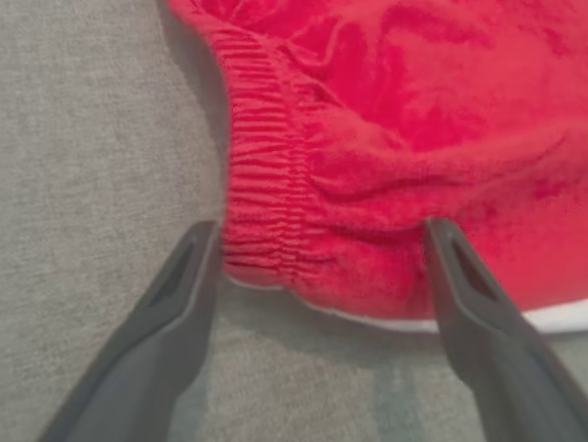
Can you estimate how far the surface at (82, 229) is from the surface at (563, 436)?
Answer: I get 110mm.
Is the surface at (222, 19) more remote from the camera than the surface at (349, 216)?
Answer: Yes
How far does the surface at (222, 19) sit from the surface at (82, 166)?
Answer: Straight line: 63mm.
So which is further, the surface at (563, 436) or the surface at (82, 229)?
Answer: The farther one is the surface at (82, 229).
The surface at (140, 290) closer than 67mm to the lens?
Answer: No
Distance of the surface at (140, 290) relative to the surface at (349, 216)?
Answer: Around 52mm.
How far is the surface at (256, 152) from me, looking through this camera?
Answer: Maybe 119mm.
